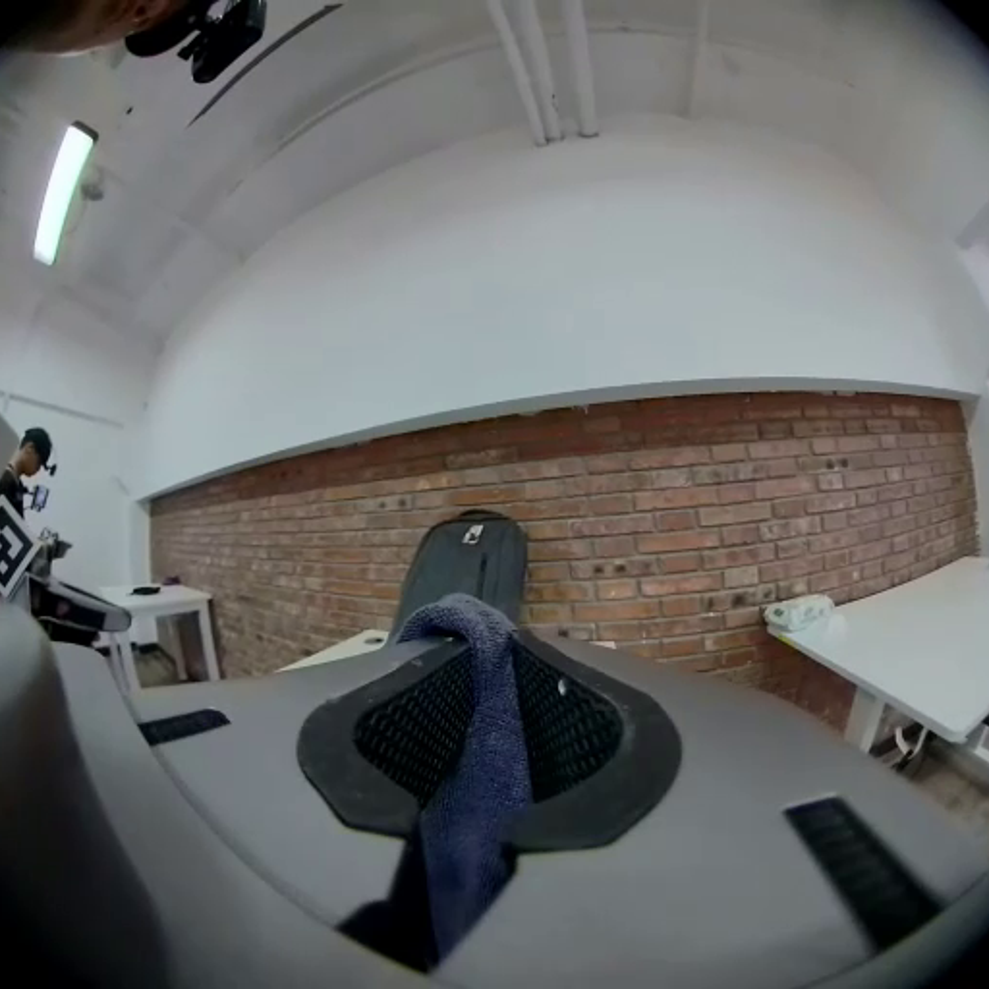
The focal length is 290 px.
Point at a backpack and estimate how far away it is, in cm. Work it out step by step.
Pixel: (466, 555)
Opposite edges: (406, 573), (528, 561)
Apparent span = √((528 - 406)² + (573 - 561)²) = 123 px
Real span ≈ 30.1 cm
Depth = focal length · real span / apparent span = 290 · 30.1 / 123 = 71.0 cm
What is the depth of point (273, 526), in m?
1.13
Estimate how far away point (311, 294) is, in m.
1.01
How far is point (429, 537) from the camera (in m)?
0.79
